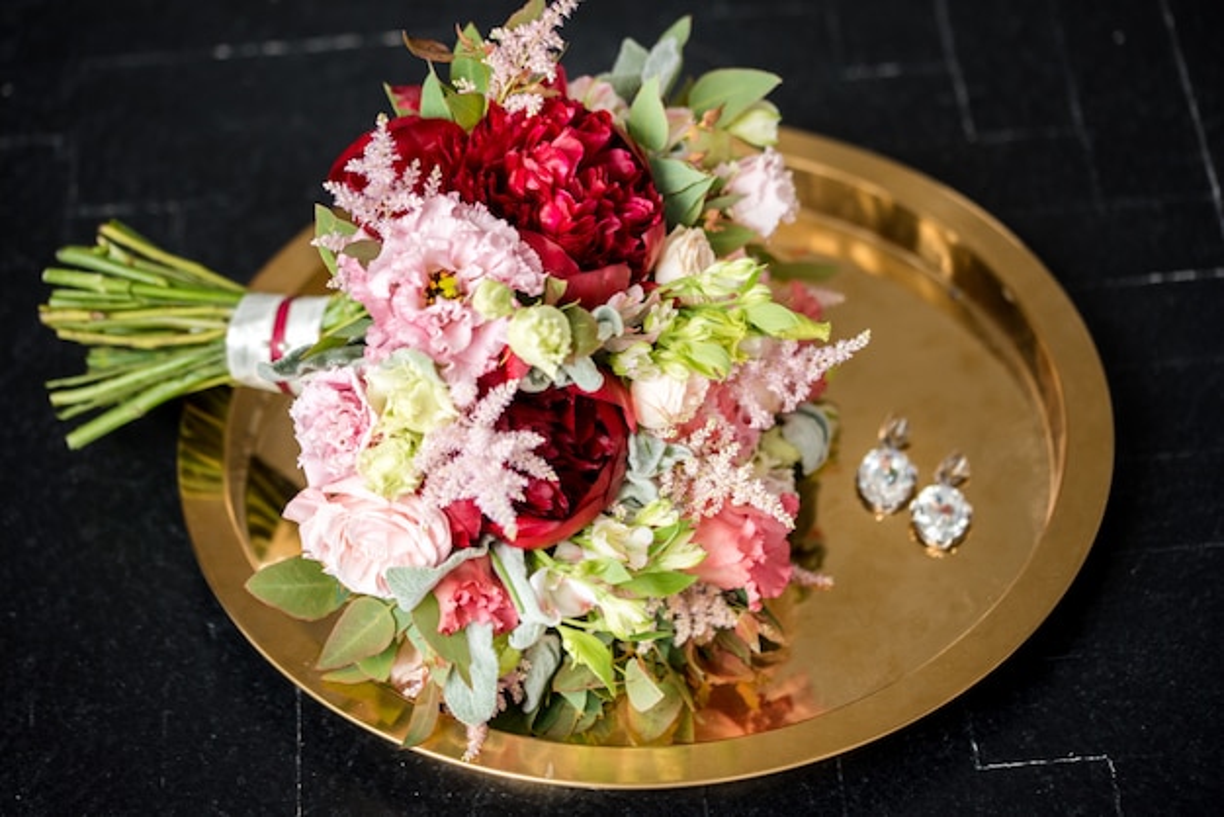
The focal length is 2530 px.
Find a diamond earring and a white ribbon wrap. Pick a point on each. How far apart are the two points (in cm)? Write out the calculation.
Diamond earring: pixel (886, 470), depth ≈ 98.0 cm
White ribbon wrap: pixel (268, 335), depth ≈ 98.0 cm
Difference across the image ≈ 24.5 cm
Depth difference = 98.0 − 98.0 = 0.0 cm
Distance = √(difference across the image² + depth difference²) = √(24.5² + 0.0²) = 24.5 cm
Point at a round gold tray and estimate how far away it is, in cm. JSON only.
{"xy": [884, 593], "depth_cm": 95.3}
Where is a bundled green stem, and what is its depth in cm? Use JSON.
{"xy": [135, 329], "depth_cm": 102.6}
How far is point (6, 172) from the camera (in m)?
1.134
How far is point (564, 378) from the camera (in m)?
0.839
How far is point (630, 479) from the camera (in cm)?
88.0
